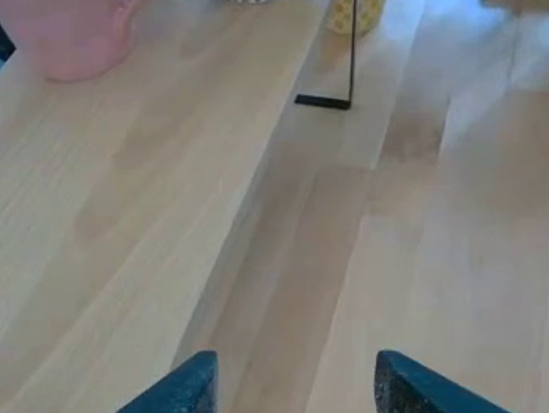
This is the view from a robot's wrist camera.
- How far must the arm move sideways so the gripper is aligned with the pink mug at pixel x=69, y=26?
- Approximately 11.0 cm left.
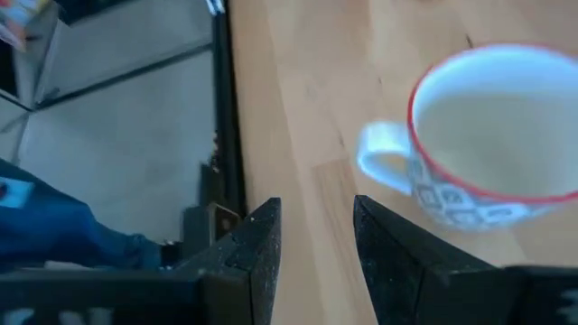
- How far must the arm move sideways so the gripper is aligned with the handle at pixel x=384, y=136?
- Approximately 4.0 cm right.
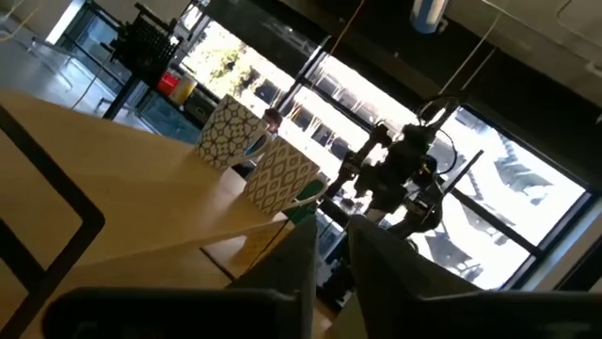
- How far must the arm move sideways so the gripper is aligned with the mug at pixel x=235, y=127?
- Approximately 11.9 cm left.
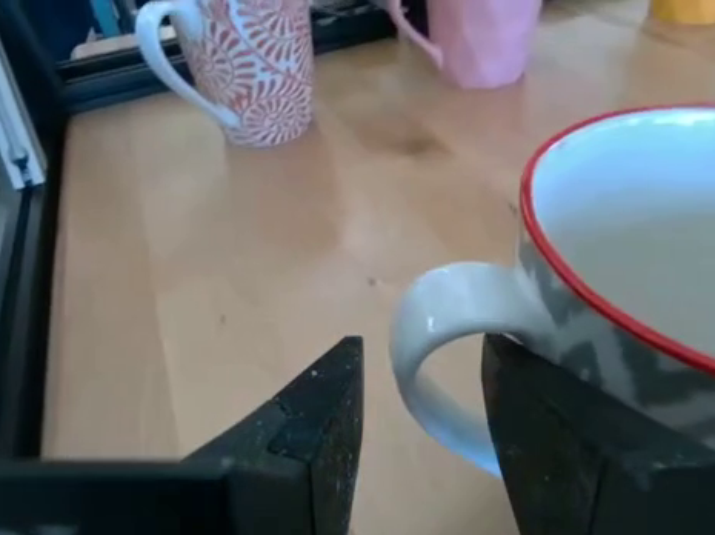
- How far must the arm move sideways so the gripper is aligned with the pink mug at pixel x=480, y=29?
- Approximately 6.1 cm right.
